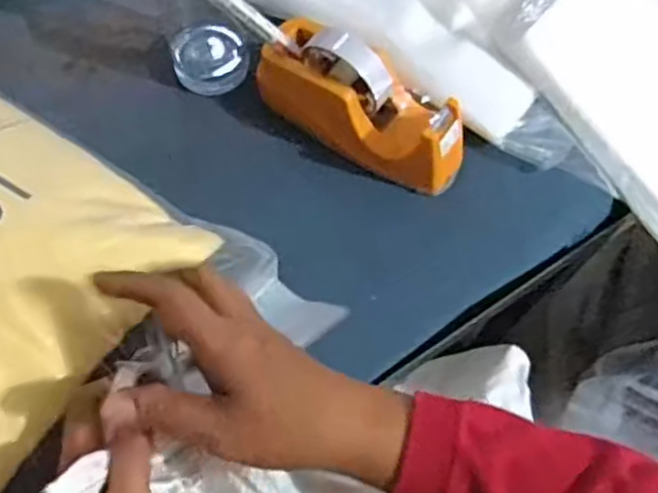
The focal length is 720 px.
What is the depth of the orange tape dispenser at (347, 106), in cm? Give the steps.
Edge pixels: (262, 44), (458, 172)
Physical size ≈ 20.3 cm
Size in the image = sqrt((458 - 262)^2 + (172 - 44)^2) = 234 px
Distance = focal length * physical size / size in the image = 720 * 20.3 / 234 = 62.5 cm
